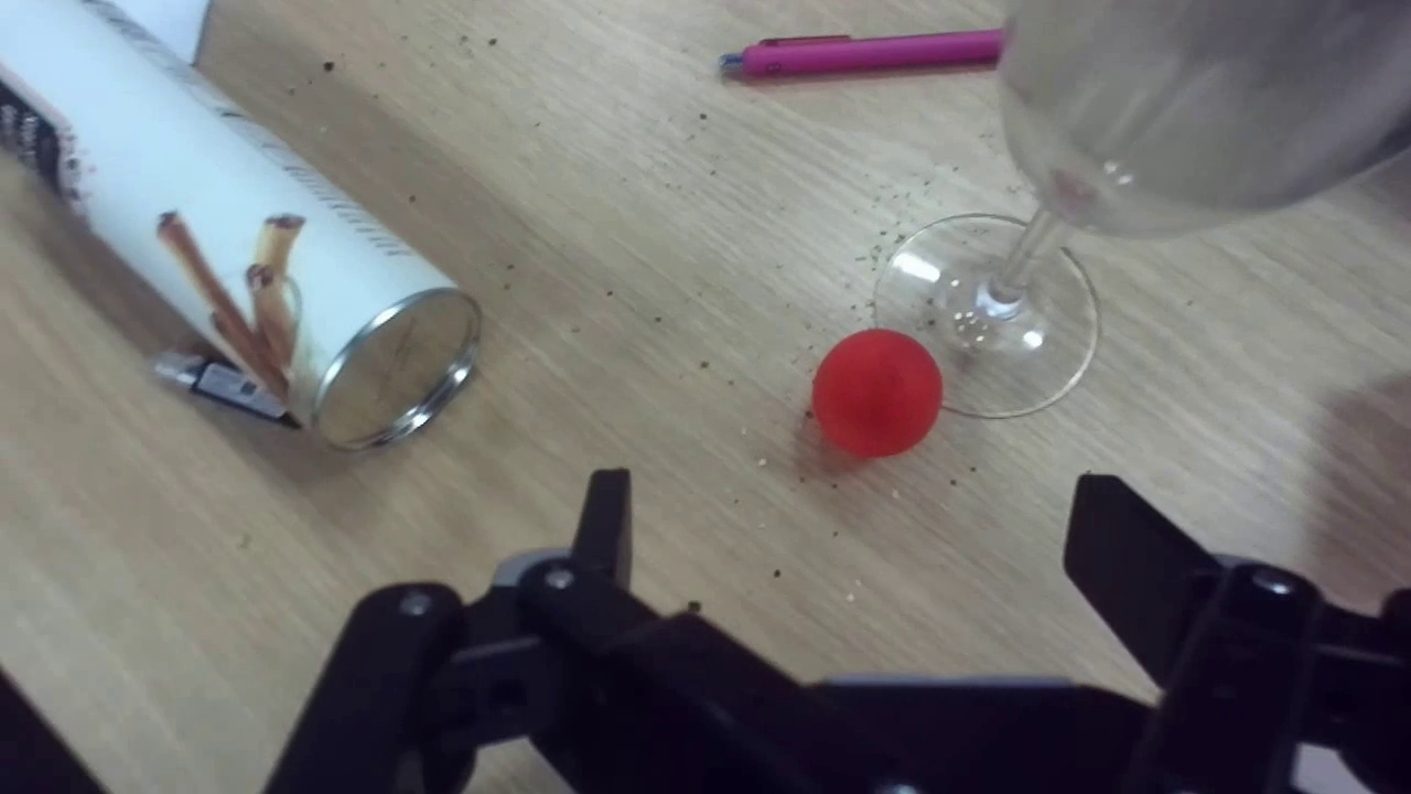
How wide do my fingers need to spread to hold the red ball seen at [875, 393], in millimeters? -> Approximately 42 millimeters
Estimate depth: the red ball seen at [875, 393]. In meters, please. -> Approximately 0.258 meters
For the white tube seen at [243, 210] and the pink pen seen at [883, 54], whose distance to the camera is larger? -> The pink pen
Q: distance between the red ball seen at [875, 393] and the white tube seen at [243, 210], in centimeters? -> Approximately 21.6 centimeters
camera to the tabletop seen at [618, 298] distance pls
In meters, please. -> Approximately 0.318 meters
